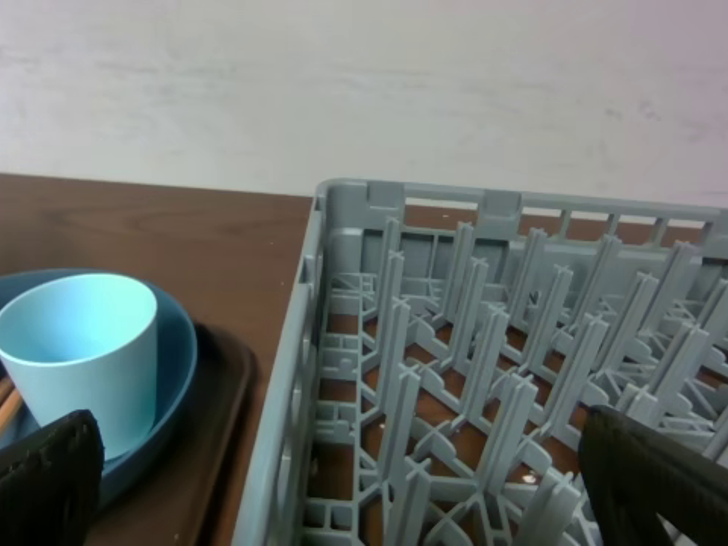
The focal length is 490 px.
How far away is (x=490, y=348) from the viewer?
0.966 ft

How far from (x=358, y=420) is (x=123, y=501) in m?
0.132

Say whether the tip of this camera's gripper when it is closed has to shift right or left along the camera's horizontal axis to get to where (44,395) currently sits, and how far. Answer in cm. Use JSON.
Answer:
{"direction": "left", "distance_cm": 14.1}

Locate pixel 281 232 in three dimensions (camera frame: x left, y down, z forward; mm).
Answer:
(90, -43, 527)

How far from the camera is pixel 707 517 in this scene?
6.9 centimetres

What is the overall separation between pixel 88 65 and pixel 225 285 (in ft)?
1.079

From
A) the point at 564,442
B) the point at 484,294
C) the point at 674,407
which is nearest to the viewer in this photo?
the point at 564,442

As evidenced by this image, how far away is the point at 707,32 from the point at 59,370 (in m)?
0.649

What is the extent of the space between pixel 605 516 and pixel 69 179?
0.679 m

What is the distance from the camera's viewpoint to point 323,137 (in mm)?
579

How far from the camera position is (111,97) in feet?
1.816

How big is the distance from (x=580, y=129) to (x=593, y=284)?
0.818ft

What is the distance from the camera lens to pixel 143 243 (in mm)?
480

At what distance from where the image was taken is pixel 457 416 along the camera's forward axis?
1.037ft

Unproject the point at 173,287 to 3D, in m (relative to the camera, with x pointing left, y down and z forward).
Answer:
(0.167, 0.013, 0.420)

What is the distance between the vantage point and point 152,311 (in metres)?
0.246

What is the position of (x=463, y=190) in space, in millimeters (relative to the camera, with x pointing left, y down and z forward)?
(-79, -66, 402)

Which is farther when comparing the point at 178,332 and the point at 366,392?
the point at 366,392

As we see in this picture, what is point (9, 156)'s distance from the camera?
589mm

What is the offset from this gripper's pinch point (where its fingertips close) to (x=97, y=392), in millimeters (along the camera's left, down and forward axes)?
(119, 22, 129)

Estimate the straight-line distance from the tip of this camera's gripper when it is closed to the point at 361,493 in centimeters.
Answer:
18.0

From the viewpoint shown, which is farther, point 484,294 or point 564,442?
point 484,294

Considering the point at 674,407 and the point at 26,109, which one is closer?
the point at 674,407

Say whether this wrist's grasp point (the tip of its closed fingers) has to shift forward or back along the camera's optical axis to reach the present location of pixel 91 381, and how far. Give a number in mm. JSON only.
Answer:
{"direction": "forward", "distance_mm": 123}

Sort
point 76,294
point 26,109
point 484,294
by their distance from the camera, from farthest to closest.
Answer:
point 26,109 > point 484,294 > point 76,294

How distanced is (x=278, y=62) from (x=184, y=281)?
0.270 meters

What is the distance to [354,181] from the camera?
1.296ft
